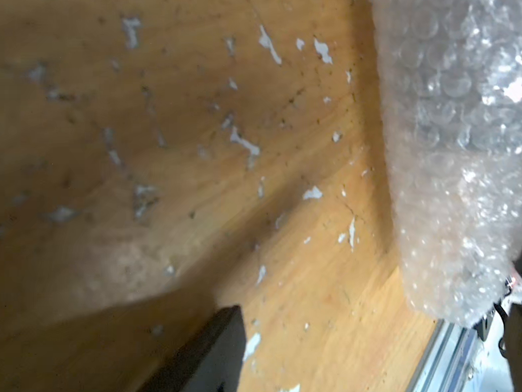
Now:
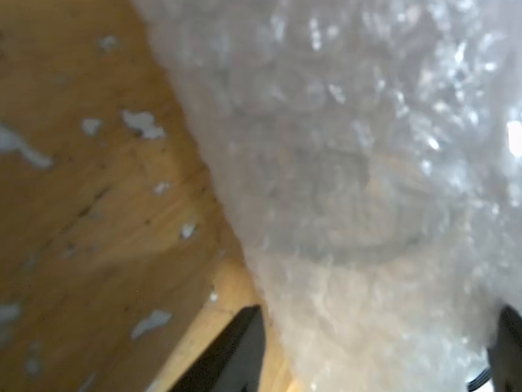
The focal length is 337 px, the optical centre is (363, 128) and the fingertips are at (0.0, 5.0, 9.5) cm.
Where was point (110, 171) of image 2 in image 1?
[305, 78]
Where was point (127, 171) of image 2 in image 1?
[313, 81]
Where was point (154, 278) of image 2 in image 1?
[316, 163]
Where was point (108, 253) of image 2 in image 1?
[298, 134]
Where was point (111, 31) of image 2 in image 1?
out of view
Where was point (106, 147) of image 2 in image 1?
[305, 60]
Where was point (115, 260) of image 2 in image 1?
[301, 140]
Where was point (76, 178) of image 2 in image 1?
[291, 77]
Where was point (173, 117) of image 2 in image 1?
[337, 50]
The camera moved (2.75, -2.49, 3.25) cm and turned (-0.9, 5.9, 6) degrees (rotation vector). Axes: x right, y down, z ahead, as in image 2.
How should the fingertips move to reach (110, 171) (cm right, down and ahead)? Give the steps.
Same point in image 1: (305, 78)
Lens distortion: small
With the camera's turn undone = (305, 78) rotated by (0.9, -5.9, -6) degrees = (263, 80)
Disparity in x = 263 - 110 = 153 px
Pixels from centre = 263 - 363 = -100 px
Depth = (focal length * move right - pixels from centre * move ahead) / disparity = (337 * 2.75 - (-100) * 3.25) / 153 = (926.75 - (-325)) / 153 = 1251.75 / 153 = 8.2 cm
Right of the camera = (x - centre x) * depth / focal length = (110 - 363) * 8.2 / 337 = -6.2 cm
Down from the camera = (y - centre y) * depth / focal length = (171 - 128) * 8.2 / 337 = 1.0 cm
From the fingertips = (right, down, depth) - fingertips = (-6.2, 1.0, 8.2) - (0.0, 5.0, 9.5) = (-6.2, -4.0, -1.3) cm
If I closed now, would that point be between the fingertips? no
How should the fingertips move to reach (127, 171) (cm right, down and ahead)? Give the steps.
Same point in image 1: (313, 81)
Lens distortion: small
With the camera's turn undone = (313, 81) rotated by (0.9, -5.9, -6) degrees = (272, 82)
Disparity in x = 272 - 127 = 145 px
Pixels from centre = 272 - 363 = -91 px
Depth = (focal length * move right - pixels from centre * move ahead) / disparity = (337 * 2.75 - (-91) * 3.25) / 145 = (926.75 - (-295.75)) / 145 = 1222.5 / 145 = 8.4 cm
Right of the camera = (x - centre x) * depth / focal length = (127 - 363) * 8.4 / 337 = -5.9 cm
Down from the camera = (y - centre y) * depth / focal length = (171 - 128) * 8.4 / 337 = 1.1 cm
From the fingertips = (right, down, depth) - fingertips = (-5.9, 1.1, 8.4) - (0.0, 5.0, 9.5) = (-5.9, -3.9, -1.1) cm
If I closed now, would that point be between the fingertips? no
